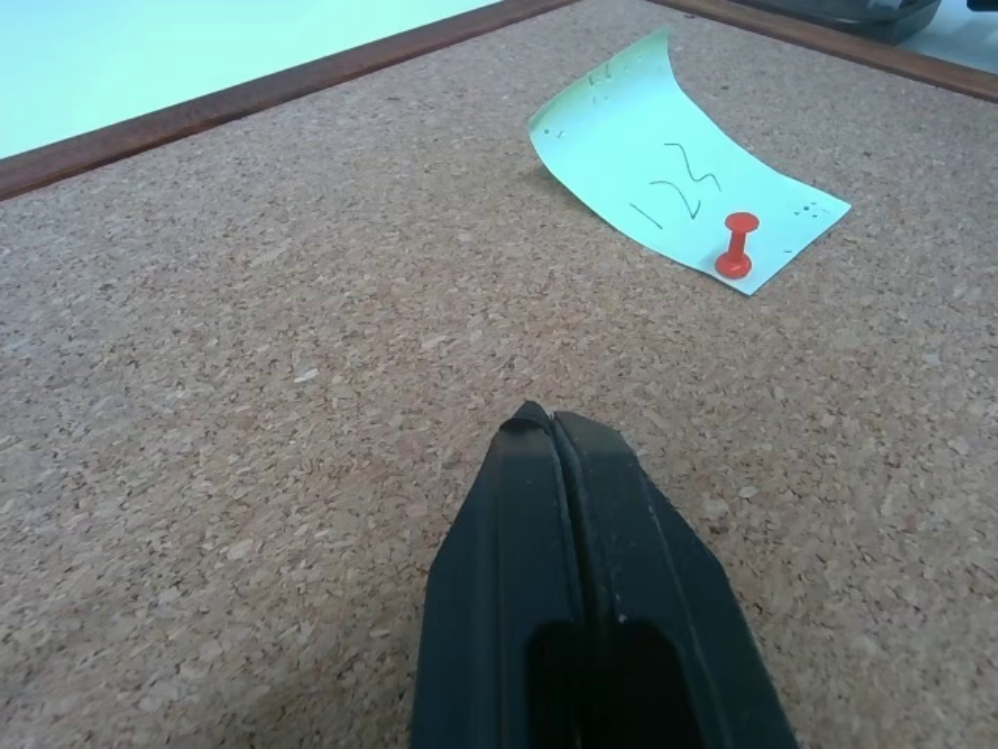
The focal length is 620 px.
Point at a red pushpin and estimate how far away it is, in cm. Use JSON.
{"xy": [733, 248], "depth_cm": 13.4}
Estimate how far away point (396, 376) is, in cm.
11.8
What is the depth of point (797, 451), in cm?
10.8
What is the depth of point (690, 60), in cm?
22.1
